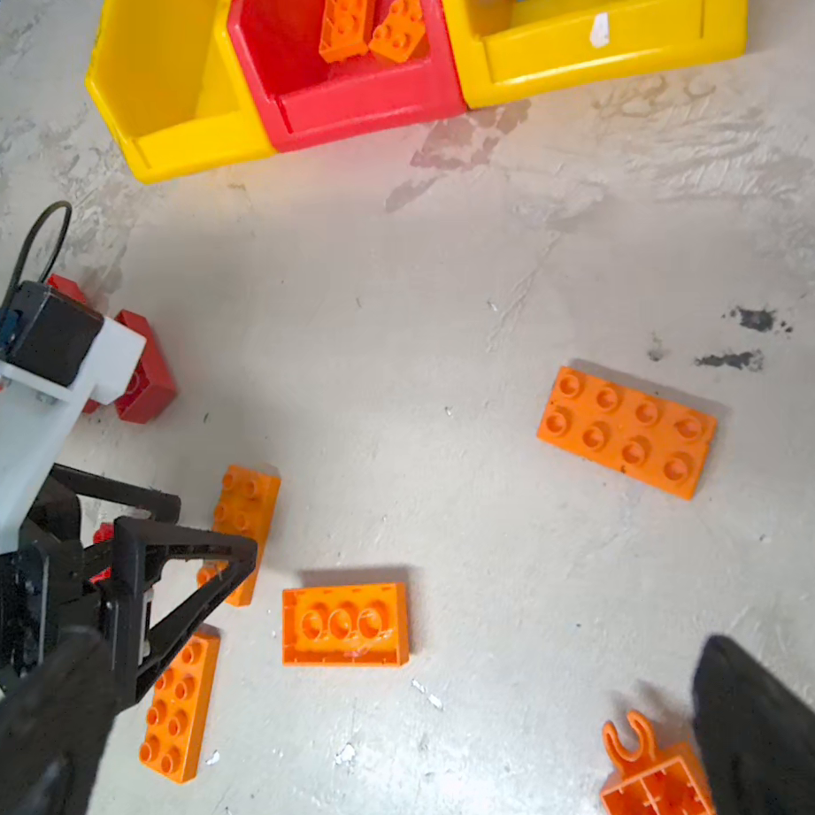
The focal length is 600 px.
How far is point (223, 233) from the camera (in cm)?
39.8
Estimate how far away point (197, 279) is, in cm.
39.9
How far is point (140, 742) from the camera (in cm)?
32.8
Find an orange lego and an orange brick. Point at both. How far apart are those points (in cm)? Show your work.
Orange lego: pixel (620, 427), depth ≈ 24.3 cm
Orange brick: pixel (178, 708), depth ≈ 31.1 cm
Gap across the image ≈ 25.2 cm
Depth gap = 31.1 - 24.3 = 6.8 cm
Distance = √(gap across the image² + depth gap²) = √(25.2² + 6.8²) = 26.1 cm
